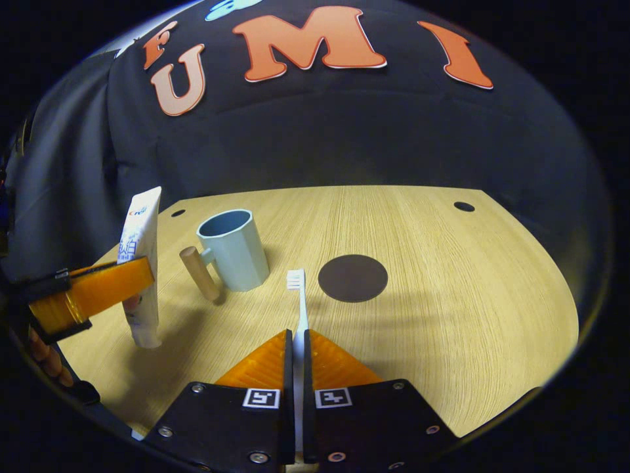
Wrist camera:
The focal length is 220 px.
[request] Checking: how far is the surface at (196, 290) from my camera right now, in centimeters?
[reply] 25.0 centimeters
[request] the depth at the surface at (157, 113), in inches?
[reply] 19.5 inches
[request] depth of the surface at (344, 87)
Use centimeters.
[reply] 37.8 centimeters
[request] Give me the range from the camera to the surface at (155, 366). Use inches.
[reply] 5.4 inches
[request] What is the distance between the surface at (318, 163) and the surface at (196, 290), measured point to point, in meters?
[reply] 0.462 meters
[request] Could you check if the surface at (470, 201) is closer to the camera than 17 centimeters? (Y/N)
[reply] N
